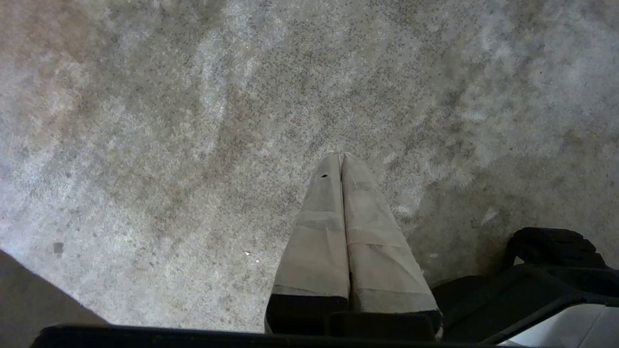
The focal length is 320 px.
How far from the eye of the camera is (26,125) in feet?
1.705

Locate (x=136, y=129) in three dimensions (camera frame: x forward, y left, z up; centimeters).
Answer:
(51.4, 28.7, 8.3)

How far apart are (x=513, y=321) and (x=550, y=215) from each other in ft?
1.024

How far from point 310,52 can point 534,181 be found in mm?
420

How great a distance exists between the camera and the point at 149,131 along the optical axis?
0.514m

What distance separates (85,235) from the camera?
0.554 m

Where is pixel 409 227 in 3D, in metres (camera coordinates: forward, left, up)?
(0.531, -0.169, -0.082)

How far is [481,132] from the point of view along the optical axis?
49.7 centimetres

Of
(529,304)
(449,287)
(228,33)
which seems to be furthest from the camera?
(449,287)

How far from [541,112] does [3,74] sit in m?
0.866

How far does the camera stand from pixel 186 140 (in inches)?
20.27

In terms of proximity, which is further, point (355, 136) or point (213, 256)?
point (213, 256)

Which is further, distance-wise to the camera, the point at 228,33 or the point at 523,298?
the point at 228,33

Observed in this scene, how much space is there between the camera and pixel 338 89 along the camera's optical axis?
1.612 feet

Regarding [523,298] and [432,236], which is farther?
[432,236]

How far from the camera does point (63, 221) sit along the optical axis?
0.550 meters

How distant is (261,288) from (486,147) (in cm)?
45.0

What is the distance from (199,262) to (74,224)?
23.2 cm

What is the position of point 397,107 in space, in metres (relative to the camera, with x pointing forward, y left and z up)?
(0.493, -0.138, 0.115)

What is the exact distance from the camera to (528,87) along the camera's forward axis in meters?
0.481

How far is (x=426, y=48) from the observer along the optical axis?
47.5 centimetres

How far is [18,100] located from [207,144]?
0.322 metres

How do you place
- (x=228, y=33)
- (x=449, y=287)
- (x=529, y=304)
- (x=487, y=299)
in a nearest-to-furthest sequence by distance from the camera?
(x=529, y=304), (x=487, y=299), (x=228, y=33), (x=449, y=287)
